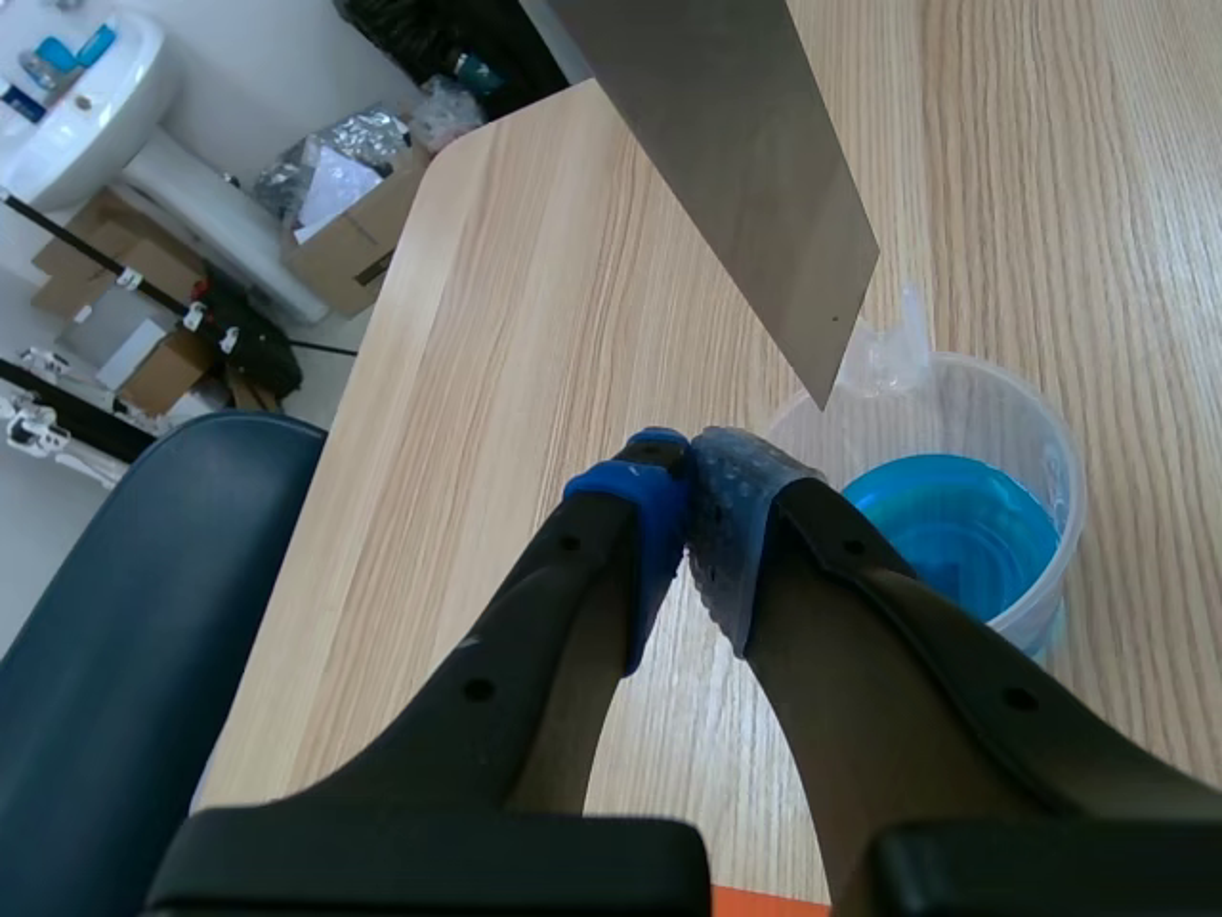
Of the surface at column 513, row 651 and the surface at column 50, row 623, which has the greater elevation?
It's the surface at column 513, row 651.
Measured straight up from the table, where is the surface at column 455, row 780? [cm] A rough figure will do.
Its height is 23 centimeters.
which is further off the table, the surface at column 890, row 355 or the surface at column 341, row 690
It's the surface at column 890, row 355.
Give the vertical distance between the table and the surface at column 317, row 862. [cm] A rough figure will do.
Its height is 24 centimeters.
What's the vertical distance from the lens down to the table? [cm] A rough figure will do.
It's 28 centimeters up.
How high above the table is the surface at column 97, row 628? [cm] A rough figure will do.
It's 5 centimeters up.
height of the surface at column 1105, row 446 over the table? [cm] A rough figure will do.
Its height is 0 centimeters.
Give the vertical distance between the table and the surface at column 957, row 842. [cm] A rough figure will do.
It's 23 centimeters up.
